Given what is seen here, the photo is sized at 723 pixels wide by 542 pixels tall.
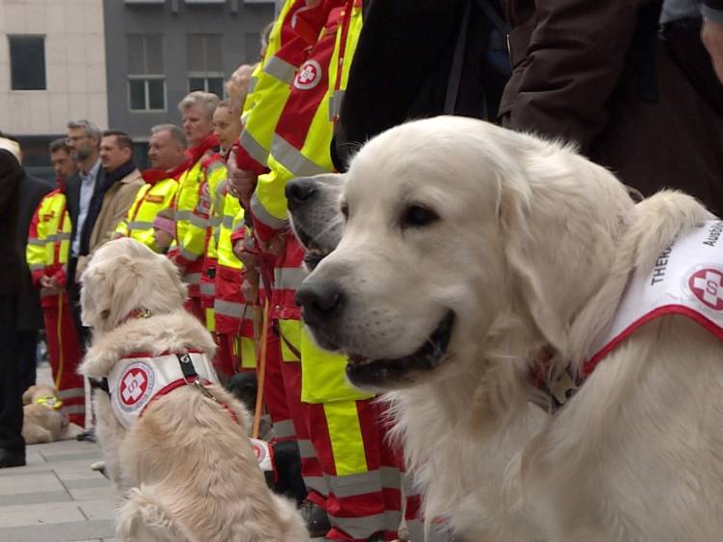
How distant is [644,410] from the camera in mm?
2154

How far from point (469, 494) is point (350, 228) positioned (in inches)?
23.5

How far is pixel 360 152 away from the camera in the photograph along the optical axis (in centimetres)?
245

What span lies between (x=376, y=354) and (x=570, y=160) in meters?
0.56

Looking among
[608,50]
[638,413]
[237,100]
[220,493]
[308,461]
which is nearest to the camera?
[638,413]

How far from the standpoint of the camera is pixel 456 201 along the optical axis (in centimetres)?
229

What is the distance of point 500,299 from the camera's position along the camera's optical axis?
231cm

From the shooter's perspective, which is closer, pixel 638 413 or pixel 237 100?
pixel 638 413

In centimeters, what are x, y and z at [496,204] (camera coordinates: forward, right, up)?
(230, 26, 13)

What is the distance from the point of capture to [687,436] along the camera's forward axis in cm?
212

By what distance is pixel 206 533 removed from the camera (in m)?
4.23

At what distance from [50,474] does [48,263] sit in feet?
9.41

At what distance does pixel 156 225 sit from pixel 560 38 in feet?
22.1

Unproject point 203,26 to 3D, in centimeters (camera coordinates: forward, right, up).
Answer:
(3794, -498, 771)

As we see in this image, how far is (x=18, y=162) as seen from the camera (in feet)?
30.2

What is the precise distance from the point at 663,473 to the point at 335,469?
2769mm

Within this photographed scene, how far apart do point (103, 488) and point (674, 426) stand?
577 cm

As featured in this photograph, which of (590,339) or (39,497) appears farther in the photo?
(39,497)

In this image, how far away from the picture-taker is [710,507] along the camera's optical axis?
2.09 metres

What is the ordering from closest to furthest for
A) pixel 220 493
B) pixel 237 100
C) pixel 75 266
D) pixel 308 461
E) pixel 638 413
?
pixel 638 413
pixel 220 493
pixel 308 461
pixel 237 100
pixel 75 266

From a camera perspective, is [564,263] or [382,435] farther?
[382,435]

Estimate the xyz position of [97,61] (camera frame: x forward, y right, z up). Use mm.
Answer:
(37066, -8142, 6457)

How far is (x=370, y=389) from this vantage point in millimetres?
2365
